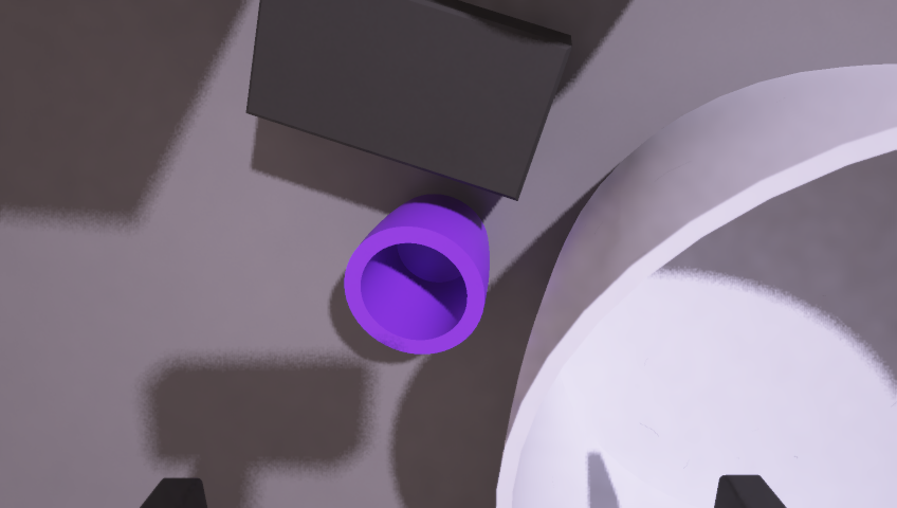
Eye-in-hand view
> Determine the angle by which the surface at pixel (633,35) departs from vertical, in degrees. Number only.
90
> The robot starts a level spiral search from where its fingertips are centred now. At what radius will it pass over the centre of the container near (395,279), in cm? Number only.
3.1
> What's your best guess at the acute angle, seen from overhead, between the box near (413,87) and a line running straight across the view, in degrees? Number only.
16
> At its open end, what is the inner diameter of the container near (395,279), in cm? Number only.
2.4
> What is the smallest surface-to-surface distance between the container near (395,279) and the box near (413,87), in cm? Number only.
1.1
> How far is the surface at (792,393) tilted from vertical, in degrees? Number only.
90
